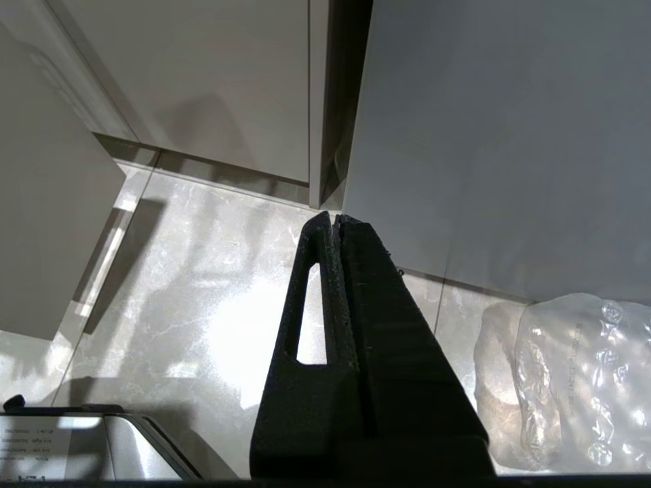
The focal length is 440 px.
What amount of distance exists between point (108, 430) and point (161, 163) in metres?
0.55

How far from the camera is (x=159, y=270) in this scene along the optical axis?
83.8 cm

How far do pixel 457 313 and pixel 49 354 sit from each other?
76.8 cm

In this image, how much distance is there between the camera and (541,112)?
1.327ft

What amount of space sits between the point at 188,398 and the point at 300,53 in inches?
24.49

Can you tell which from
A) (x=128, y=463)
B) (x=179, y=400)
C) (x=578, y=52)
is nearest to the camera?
(x=578, y=52)

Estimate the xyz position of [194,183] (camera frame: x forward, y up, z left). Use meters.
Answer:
(0.879, 0.124, 0.268)

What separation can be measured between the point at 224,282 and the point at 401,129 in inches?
19.33

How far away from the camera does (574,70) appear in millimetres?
357

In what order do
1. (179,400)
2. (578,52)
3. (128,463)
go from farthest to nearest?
(179,400) > (128,463) > (578,52)

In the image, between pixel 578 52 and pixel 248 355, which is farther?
pixel 248 355

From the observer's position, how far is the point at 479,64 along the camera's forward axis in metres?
0.38

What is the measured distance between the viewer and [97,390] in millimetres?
782

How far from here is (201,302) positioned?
825 mm

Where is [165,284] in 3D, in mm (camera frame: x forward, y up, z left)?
(832, -78, 312)

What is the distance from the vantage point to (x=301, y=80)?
1.749 feet

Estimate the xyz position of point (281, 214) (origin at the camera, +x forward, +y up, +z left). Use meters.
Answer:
(0.861, 0.058, 0.089)

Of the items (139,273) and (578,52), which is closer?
(578,52)

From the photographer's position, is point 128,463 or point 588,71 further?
point 128,463

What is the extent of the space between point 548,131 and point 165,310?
69.4 centimetres

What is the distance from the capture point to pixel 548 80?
371 millimetres

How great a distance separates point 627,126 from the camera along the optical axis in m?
0.39

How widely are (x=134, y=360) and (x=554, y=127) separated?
762 millimetres
